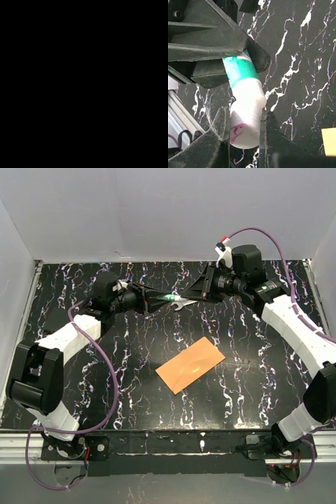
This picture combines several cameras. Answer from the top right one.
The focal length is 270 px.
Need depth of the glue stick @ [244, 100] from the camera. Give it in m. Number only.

0.149

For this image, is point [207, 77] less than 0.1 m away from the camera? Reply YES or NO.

NO

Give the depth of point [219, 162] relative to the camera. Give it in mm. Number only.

79

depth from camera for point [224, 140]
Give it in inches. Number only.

3.9

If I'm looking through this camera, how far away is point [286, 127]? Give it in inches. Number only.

18.8

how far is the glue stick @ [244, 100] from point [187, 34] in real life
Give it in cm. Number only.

8.9

